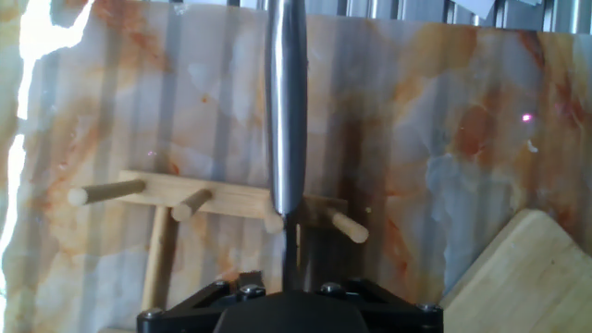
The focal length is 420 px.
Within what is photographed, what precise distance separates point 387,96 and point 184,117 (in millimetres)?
147

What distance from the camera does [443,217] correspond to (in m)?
0.312

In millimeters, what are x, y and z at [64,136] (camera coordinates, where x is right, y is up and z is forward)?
(-160, 18, 286)

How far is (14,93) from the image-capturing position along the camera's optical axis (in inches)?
11.14

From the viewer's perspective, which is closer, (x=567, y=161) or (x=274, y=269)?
(x=274, y=269)

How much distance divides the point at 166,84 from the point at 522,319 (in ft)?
0.987

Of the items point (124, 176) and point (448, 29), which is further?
point (448, 29)

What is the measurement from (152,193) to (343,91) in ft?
0.497

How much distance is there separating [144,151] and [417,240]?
207 millimetres

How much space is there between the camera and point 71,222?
0.287 metres

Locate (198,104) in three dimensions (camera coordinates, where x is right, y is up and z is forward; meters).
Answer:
(-0.071, 0.041, 0.294)

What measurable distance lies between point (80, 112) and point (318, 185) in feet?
0.566

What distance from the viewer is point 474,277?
29.7cm

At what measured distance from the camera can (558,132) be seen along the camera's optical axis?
31.9 cm

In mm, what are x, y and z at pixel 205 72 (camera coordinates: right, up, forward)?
(-65, 63, 295)

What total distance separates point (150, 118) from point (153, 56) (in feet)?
0.141

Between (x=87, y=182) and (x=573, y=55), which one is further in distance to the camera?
(x=573, y=55)

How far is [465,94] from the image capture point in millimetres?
312

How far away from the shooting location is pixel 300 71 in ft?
0.647

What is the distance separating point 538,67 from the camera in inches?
12.50

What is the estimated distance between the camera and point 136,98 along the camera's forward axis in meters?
0.290
